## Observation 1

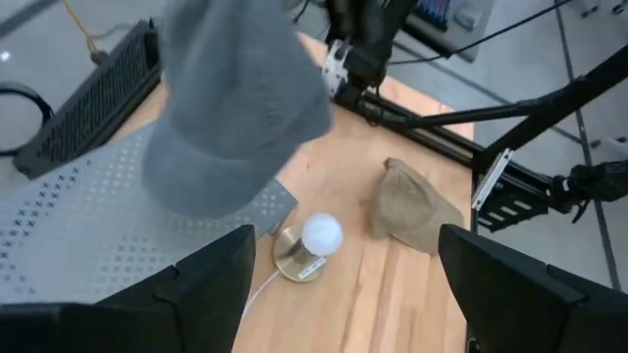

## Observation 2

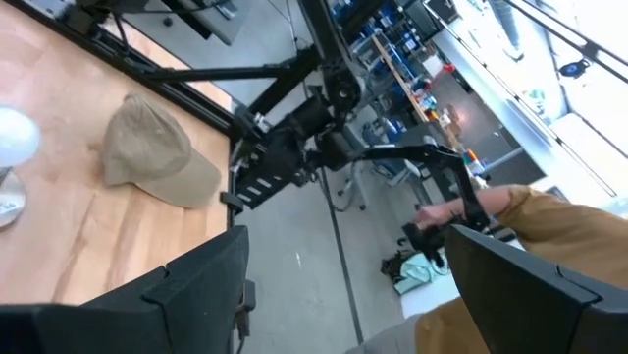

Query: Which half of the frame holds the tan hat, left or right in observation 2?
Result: left
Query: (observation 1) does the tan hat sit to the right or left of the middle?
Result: right
